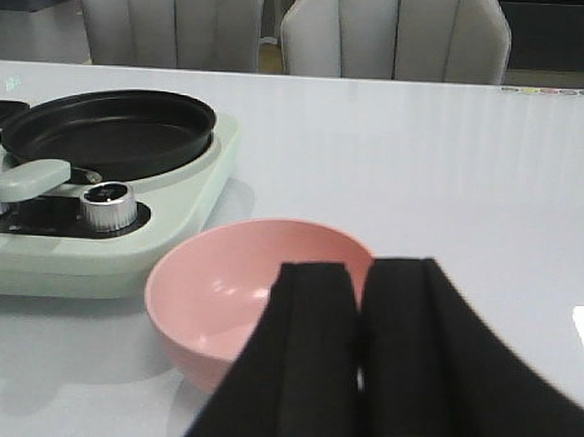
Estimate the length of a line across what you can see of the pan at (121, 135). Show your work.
Real size ≈ 16.1 cm
Edges: (1, 135), (210, 135)
Size in pixels = 210 − 1 = 209 px
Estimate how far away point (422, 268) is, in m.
0.109
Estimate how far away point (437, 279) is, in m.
0.104
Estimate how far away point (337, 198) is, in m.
0.561
